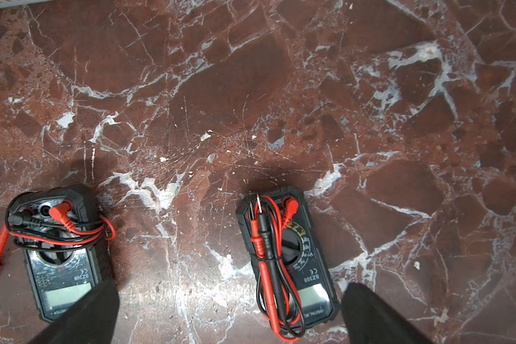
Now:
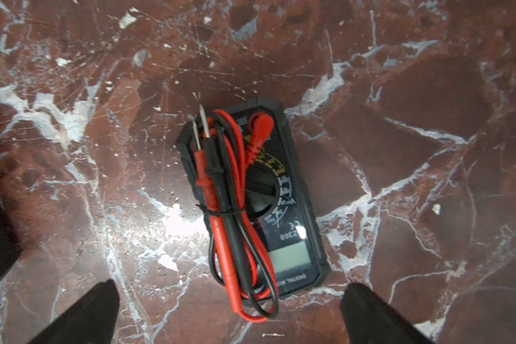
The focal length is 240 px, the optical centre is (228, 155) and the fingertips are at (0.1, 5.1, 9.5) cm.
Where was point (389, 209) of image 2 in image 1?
[382, 264]
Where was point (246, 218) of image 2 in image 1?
[282, 264]
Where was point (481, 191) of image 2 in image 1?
[447, 252]
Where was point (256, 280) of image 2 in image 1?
[289, 311]
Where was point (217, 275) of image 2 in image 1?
[261, 307]
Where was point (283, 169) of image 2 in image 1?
[304, 232]
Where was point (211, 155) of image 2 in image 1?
[263, 222]
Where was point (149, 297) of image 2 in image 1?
[204, 328]
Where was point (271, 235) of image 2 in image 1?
[297, 278]
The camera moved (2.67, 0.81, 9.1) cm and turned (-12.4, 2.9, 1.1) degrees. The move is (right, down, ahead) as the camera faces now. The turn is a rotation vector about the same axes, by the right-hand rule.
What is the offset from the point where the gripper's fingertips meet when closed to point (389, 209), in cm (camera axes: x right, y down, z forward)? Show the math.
Same point in image 1: (382, 264)
Lens distortion: small
With the camera's turn undone = (382, 264) rotated by (12.4, -2.9, -1.1) degrees = (357, 201)
Parallax in x = 357 − 389 = -32 px
Pixels from centre = 357 − 228 = 129 px
Depth = (focal length × move right − pixels from centre × move ahead) / parallax = (240 × 2.67 − 129 × 9.1) / (-32) = (640.8 − 1173.9) / (-32) = -533.1 / (-32) = 16.7 cm
Right of the camera ≈ 11.2 cm
Down from the camera ≈ 3.5 cm
Offset = (right, down, depth) − fingertips = (11.2, 3.5, 16.7) − (0.1, 5.1, 9.5) = (11.1, -1.6, 7.2) cm
Between the fingers? no
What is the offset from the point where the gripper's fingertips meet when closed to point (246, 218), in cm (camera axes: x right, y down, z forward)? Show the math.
Same point in image 1: (282, 264)
Lens distortion: small
With the camera's turn undone = (282, 264) rotated by (12.4, -2.9, -1.1) degrees = (268, 205)
Parallax in x = 268 − 246 = 22 px
Pixels from centre = 268 − 228 = 40 px
Depth = (focal length × move right − pixels from centre × move ahead) / parallax = (240 × 2.67 − 40 × 9.1) / 22 = (640.8 − 364) / 22 = 276.8 / 22 = 12.6 cm
Right of the camera ≈ 1.0 cm
Down from the camera ≈ 3.1 cm
Offset = (right, down, depth) − fingertips = (1.0, 3.1, 12.6) − (0.1, 5.1, 9.5) = (0.9, -2.0, 3.1) cm
Between the fingers? no
